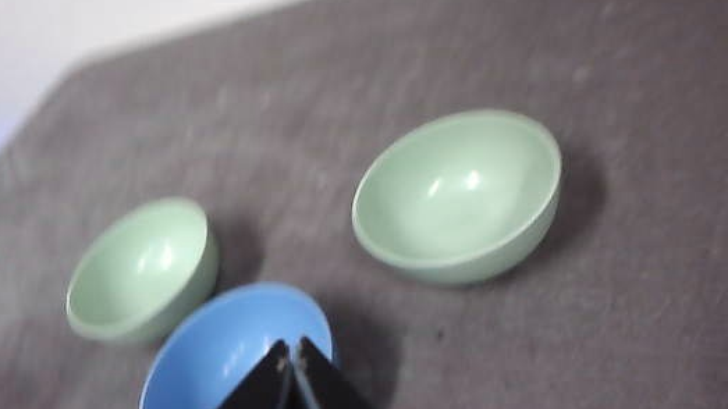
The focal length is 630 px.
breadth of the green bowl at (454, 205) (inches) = 5.3
